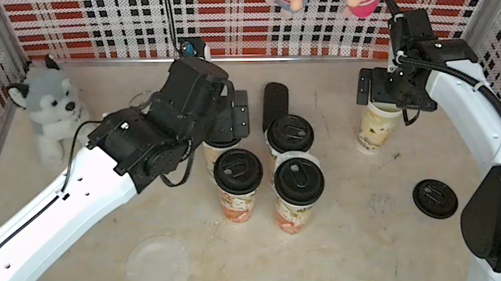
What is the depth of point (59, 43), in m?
1.243
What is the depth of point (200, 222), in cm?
94.1
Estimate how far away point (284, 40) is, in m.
1.271
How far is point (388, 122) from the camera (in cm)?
95.0
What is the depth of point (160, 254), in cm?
90.1
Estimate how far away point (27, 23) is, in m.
1.181
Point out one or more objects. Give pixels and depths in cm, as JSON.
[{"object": "black glasses case", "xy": [276, 96], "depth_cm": 113.7}]
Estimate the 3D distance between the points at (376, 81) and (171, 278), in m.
0.529
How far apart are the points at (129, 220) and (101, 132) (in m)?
0.500
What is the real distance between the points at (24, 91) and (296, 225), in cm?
58.4
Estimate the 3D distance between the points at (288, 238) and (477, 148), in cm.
44.3
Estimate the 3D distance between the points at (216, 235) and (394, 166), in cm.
43.0
